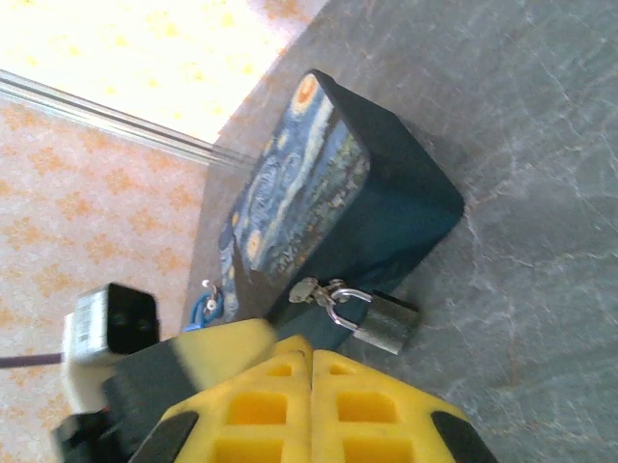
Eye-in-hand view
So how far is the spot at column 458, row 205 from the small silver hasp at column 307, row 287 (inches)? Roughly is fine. 4 in
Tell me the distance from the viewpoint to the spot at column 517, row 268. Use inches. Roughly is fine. 7 in
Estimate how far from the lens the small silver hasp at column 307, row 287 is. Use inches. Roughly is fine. 9 in
